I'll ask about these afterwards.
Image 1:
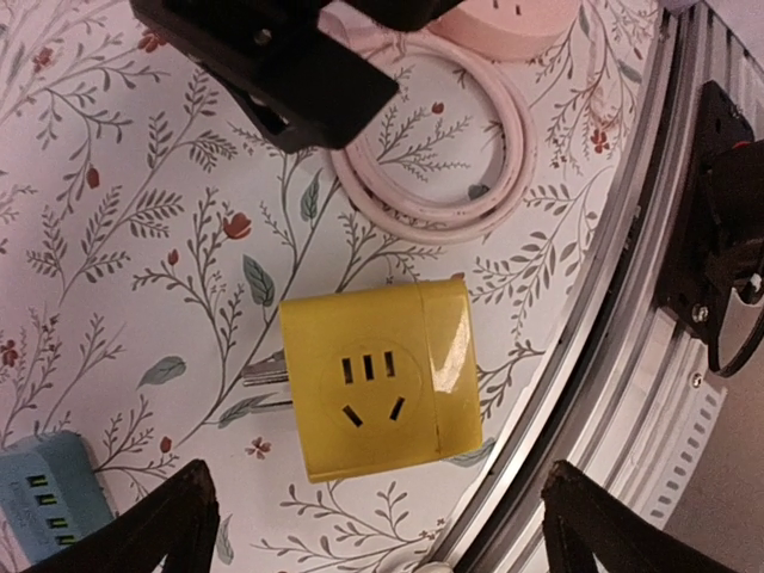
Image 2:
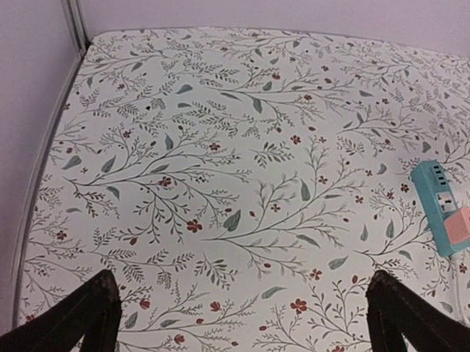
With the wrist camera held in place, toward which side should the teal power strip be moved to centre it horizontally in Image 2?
left

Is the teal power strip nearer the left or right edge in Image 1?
left

